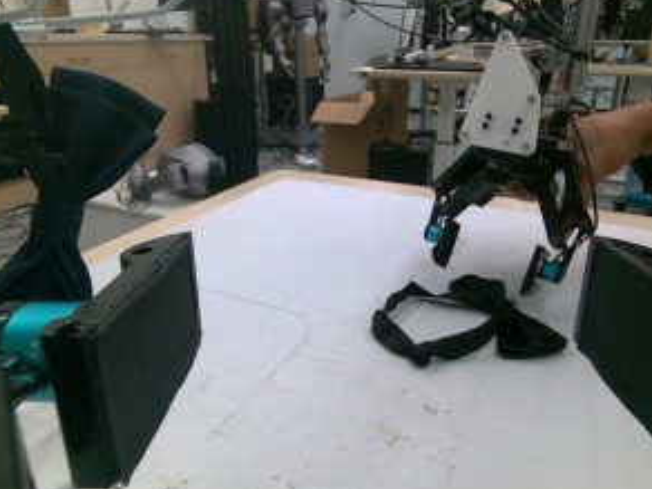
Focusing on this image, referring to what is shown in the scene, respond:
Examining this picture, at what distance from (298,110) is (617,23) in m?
2.389

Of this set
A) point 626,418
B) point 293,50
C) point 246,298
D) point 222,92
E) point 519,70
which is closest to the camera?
point 626,418

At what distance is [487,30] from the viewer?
5.799ft

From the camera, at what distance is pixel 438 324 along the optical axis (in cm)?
36.0

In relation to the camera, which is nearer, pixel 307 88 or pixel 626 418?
pixel 626 418

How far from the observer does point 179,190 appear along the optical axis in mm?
2541

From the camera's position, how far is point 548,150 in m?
0.343

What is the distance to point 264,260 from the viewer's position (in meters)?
0.470

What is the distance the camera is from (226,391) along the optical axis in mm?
299

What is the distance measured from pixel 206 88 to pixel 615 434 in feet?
12.173

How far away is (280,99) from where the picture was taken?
384.0 centimetres

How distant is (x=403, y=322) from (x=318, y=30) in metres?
3.775

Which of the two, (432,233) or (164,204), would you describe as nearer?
(432,233)

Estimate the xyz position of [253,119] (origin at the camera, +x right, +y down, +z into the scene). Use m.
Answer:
(-0.230, -0.399, 1.546)

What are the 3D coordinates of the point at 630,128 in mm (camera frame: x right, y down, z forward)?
(241, -92, 372)

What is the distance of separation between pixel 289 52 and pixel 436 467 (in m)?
3.844

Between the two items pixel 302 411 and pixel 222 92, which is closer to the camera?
pixel 302 411

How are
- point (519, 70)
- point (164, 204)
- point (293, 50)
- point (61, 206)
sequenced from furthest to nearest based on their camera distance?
1. point (293, 50)
2. point (164, 204)
3. point (519, 70)
4. point (61, 206)

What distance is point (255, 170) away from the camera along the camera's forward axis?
1588 millimetres

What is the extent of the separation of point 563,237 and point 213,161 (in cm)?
236.1

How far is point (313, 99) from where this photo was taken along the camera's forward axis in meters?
3.942

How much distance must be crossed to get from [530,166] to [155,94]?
3.249 meters

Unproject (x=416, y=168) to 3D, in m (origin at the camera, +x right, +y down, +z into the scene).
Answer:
(0.424, -0.356, 2.254)
